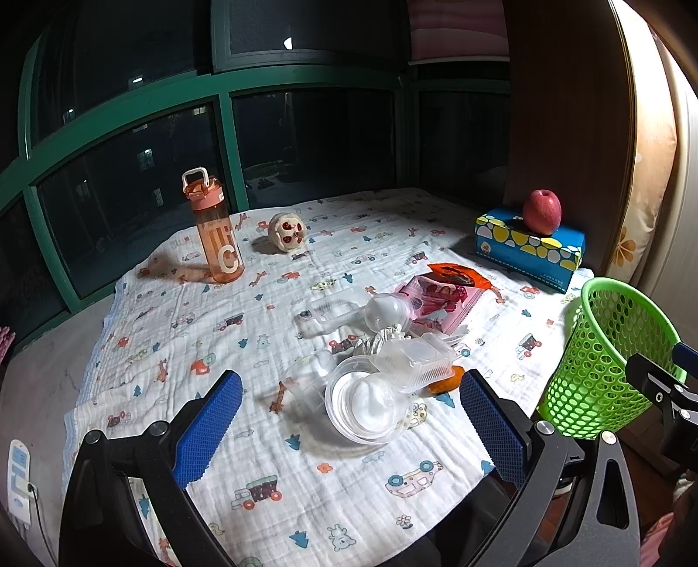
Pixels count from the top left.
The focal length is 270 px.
Compare the depth of the cartoon-print cloth @ column 271, row 323 and the spot at column 434, row 101; which is closer to the camera? Answer in JSON.
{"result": "cartoon-print cloth @ column 271, row 323"}

Estimate depth: the spot at column 198, row 122. Measure in centimetres. Answer in JSON.
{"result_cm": 50.7}

Need to know if the spot at column 369, row 117 is further from the camera than the spot at column 275, row 337. Answer in JSON.
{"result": true}

Can you tell how far the spot at column 531, row 334 is from the camera in centimetres? Answer in JSON.
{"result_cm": 32.6}

